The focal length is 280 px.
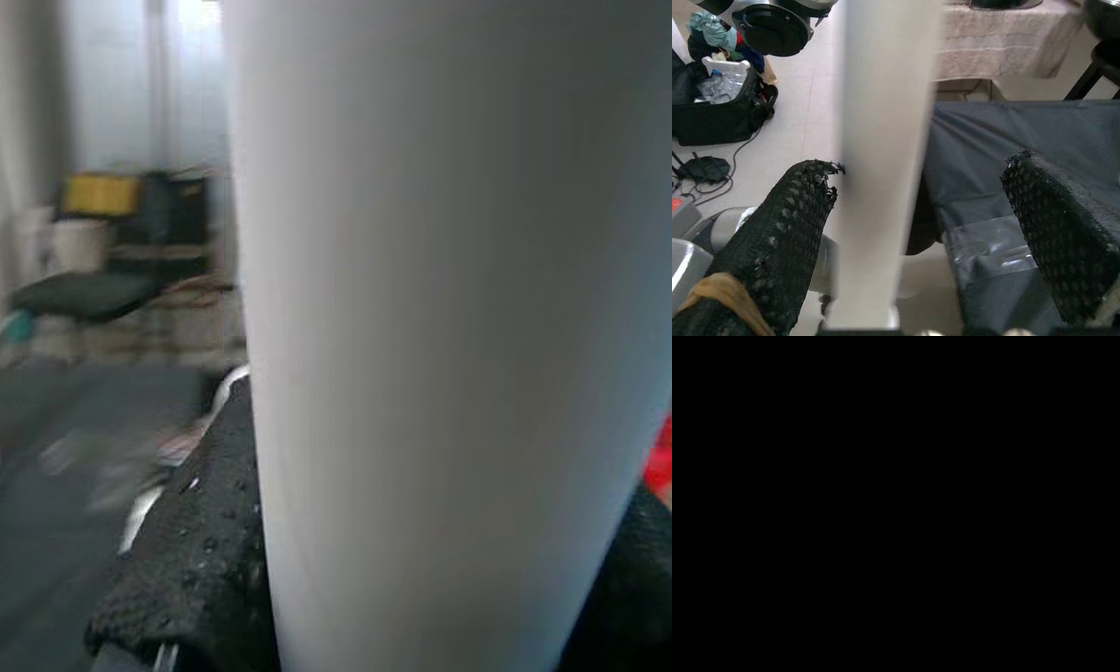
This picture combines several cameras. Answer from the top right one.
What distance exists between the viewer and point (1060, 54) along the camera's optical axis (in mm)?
896

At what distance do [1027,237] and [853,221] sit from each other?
0.062m

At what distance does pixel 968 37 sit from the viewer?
0.848 metres

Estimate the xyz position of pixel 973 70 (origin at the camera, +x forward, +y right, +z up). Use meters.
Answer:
(0.924, 0.252, 0.303)

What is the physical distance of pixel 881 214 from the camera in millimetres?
109

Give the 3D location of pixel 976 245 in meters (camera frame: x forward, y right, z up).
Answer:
(0.286, 0.081, -0.082)

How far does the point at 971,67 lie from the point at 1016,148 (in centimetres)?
60.7

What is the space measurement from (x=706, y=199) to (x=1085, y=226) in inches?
59.01

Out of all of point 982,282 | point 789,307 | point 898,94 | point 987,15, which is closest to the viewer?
point 789,307

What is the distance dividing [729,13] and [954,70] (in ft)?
2.463

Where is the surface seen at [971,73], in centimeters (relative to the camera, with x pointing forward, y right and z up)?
(93.1, 24.9, 29.7)

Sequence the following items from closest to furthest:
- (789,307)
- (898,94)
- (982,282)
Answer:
(789,307) → (898,94) → (982,282)

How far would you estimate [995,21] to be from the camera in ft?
2.706

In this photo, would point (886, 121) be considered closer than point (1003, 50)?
Yes

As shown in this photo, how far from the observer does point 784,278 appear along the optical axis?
6.4 centimetres

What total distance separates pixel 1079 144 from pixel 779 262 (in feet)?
1.467

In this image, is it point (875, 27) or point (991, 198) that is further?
point (991, 198)

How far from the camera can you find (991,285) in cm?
26.0

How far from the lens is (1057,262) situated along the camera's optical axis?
70 millimetres

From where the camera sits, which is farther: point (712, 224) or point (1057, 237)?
point (712, 224)

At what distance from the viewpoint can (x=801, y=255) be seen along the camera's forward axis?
0.236 feet

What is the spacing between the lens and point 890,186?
10.3 centimetres

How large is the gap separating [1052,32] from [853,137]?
975 millimetres
